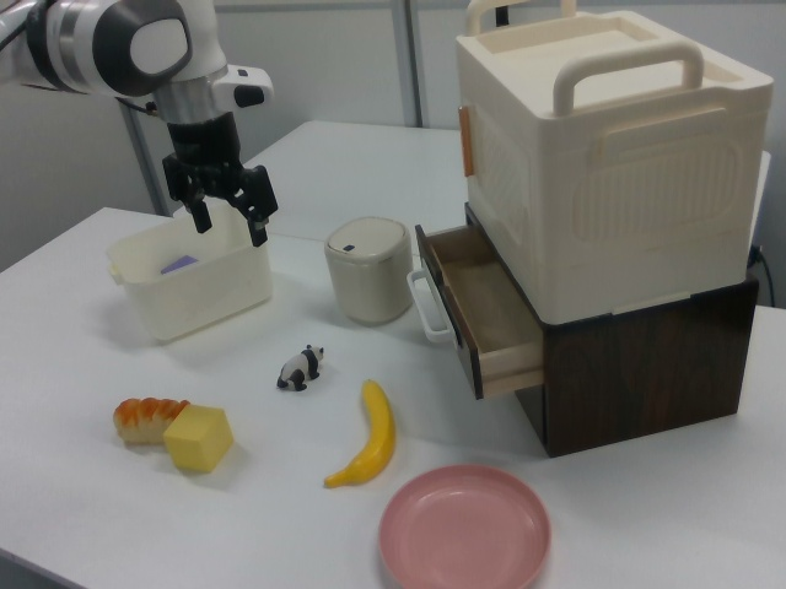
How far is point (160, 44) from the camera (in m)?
0.715
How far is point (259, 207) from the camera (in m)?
0.872
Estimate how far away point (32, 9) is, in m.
0.720
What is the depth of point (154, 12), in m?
0.707
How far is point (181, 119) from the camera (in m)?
0.812
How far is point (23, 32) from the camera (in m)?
0.718
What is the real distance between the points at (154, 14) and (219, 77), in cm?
11.3
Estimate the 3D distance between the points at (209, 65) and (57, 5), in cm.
15.4
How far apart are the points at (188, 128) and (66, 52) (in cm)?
16.3
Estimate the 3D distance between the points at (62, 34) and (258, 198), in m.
0.263
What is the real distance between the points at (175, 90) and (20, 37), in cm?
15.0
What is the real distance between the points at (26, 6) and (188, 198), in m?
0.279
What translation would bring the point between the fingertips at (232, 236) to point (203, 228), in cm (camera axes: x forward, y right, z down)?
1.4, -4.1, -1.1
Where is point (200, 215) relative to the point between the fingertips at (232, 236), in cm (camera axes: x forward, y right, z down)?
0.5, -4.2, -2.7
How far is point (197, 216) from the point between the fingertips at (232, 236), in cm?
5.2
